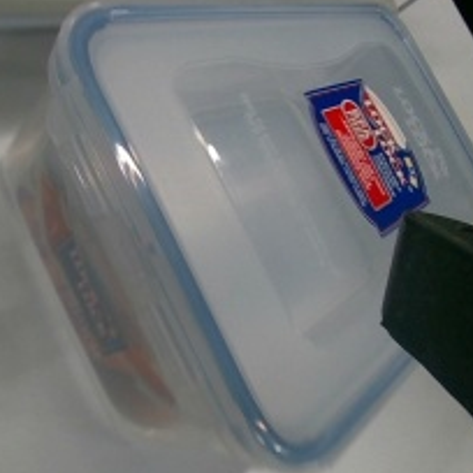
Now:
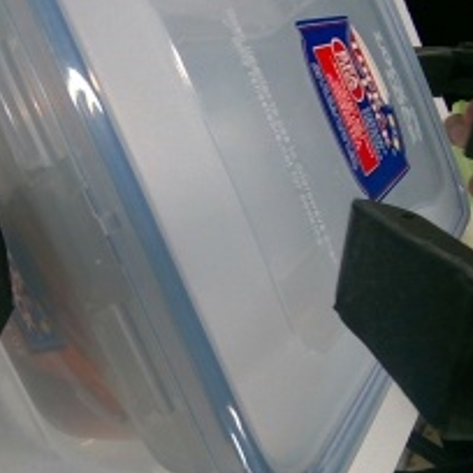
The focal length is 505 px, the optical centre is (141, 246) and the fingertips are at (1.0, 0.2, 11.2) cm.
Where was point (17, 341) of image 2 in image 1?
[93, 347]
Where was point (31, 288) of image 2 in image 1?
[102, 303]
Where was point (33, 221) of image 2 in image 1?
[100, 252]
